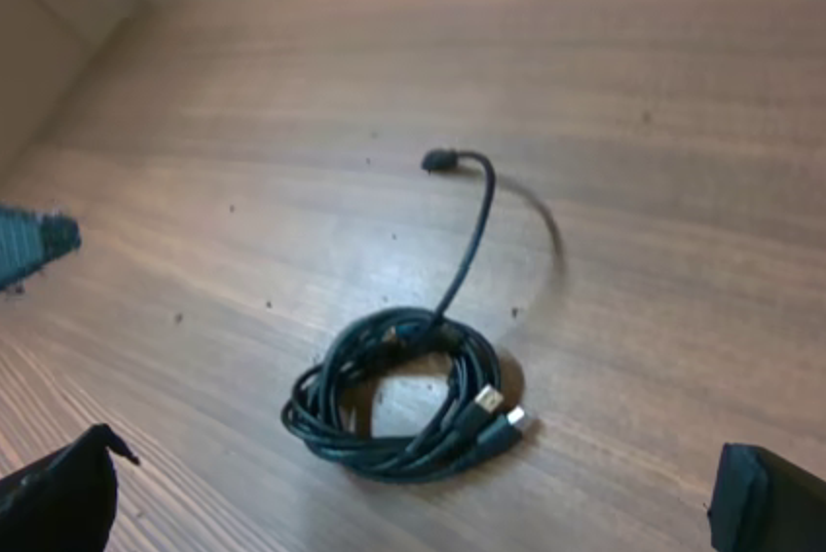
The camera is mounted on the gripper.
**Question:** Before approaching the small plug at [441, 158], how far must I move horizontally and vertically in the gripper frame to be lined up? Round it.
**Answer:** right: 1 cm / down: 7 cm

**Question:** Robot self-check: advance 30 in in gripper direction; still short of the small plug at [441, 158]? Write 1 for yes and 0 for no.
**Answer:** 0

